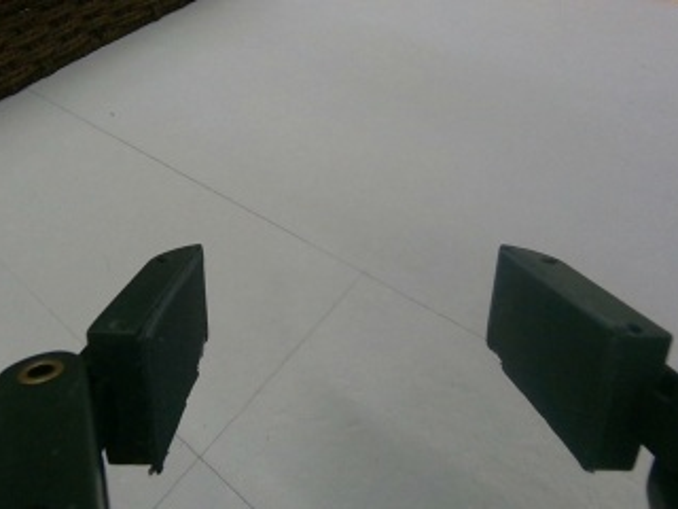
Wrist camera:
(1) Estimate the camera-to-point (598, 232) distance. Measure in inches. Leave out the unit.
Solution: 7.8
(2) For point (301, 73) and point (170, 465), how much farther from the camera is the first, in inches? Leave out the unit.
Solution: 5.9
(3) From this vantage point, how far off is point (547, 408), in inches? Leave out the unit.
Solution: 3.3
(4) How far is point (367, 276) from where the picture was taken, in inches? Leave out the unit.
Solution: 7.5
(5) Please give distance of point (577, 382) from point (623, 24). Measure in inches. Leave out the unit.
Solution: 12.6
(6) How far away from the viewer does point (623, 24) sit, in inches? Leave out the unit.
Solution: 12.1
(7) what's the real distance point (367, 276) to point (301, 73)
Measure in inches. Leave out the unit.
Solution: 6.6
